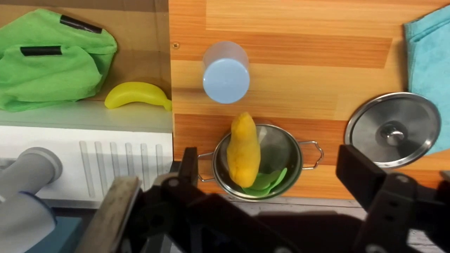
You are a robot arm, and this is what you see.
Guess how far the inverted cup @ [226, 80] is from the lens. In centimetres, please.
20.9 cm
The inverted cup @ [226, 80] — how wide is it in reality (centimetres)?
3.6 cm
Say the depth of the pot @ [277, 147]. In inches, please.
11.4 in
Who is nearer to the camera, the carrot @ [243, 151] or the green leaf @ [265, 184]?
the carrot
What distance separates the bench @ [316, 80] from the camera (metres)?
0.277 m
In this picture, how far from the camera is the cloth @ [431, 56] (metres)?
0.257 m
